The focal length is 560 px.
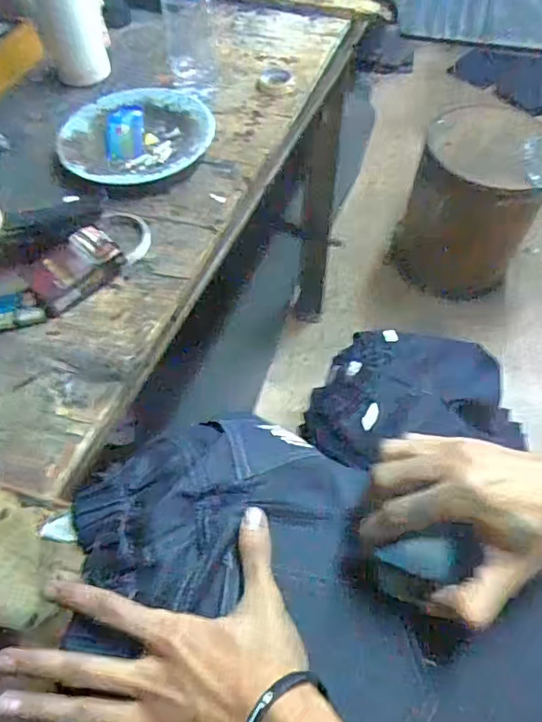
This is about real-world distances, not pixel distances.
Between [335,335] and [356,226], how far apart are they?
18.80 inches

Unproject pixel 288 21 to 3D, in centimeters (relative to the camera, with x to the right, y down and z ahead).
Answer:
(2.6, -53.7, 90.3)

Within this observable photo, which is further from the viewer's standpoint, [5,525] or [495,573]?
[5,525]

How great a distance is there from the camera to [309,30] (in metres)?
0.904

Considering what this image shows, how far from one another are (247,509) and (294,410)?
1019 millimetres

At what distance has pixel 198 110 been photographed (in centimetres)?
74.2

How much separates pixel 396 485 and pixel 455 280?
164.3 cm

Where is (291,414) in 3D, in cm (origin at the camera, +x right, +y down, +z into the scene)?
(5.2, 13.5, 141.2)

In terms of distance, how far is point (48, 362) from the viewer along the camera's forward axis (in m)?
0.535

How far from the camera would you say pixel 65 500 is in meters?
0.436

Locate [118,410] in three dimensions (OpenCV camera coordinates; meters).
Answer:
(-0.138, 0.045, 0.503)

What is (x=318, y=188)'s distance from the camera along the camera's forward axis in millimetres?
1922

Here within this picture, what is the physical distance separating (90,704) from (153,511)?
12.2 cm

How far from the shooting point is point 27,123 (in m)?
0.796

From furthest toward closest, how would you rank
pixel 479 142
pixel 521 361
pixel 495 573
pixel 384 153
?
1. pixel 384 153
2. pixel 521 361
3. pixel 479 142
4. pixel 495 573

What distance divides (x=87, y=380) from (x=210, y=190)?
28.7 centimetres

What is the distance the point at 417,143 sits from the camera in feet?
6.839

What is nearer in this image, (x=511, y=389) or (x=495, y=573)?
(x=495, y=573)

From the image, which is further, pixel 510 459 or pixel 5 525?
pixel 5 525

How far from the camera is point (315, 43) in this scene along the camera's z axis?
0.895 m

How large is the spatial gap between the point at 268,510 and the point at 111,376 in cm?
21.9

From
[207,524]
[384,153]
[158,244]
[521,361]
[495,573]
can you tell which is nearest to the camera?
[495,573]

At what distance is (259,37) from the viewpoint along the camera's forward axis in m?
0.886
